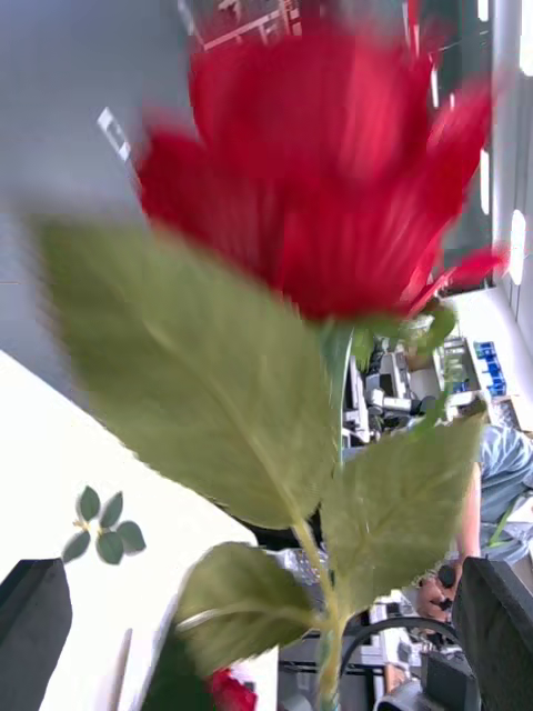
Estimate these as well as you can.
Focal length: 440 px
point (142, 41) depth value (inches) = 103.6
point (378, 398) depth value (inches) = 88.1
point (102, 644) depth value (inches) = 20.6
